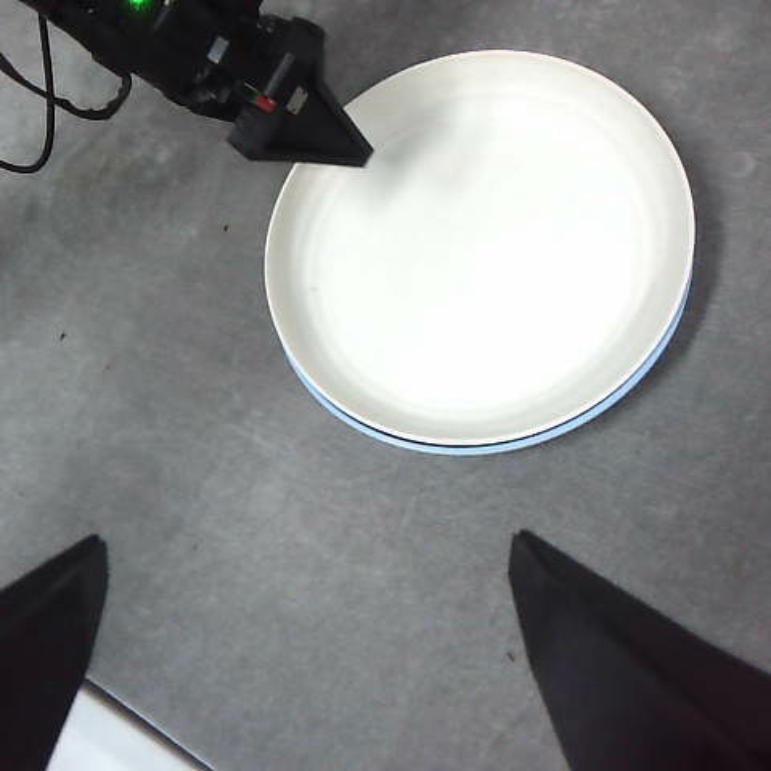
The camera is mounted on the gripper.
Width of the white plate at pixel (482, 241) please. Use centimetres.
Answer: Just about 20.9 centimetres.
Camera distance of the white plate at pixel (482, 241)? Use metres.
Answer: The depth is 0.379 metres.
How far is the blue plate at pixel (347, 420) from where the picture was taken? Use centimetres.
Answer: Roughly 35.7 centimetres from the viewpoint.
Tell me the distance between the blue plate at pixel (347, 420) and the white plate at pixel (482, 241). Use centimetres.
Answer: That's roughly 11.9 centimetres.
